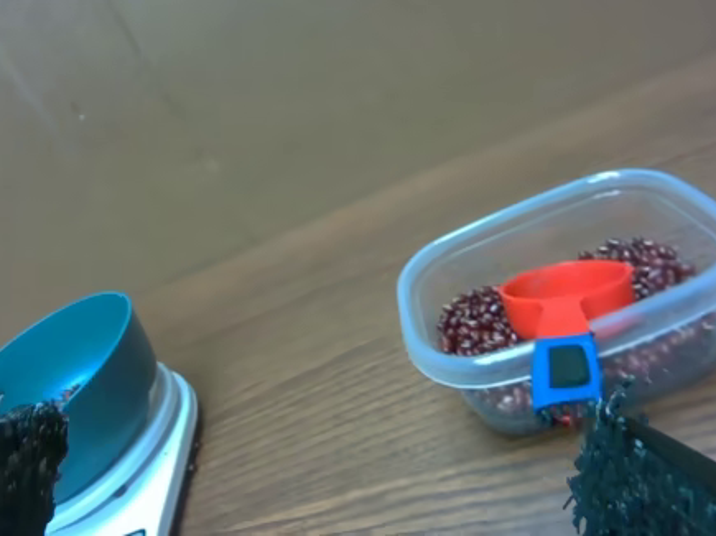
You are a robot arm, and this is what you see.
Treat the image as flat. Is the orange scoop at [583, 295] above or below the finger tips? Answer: Above
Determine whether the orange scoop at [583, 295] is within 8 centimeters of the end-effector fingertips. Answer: No
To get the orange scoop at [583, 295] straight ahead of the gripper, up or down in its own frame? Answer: Down
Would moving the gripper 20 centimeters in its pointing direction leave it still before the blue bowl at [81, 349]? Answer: Yes
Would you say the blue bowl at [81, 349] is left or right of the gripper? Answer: left
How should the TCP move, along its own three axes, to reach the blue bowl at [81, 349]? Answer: 20.9 centimeters to the left, 19.9 centimeters down and 29.4 centimeters forward
